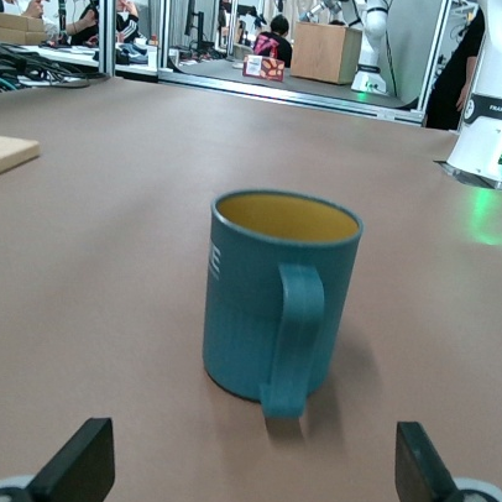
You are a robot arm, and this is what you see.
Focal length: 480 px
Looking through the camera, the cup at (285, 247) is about 8.5 inches away.
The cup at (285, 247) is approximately 2.8 inches in width.
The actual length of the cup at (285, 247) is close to 4.7 inches.
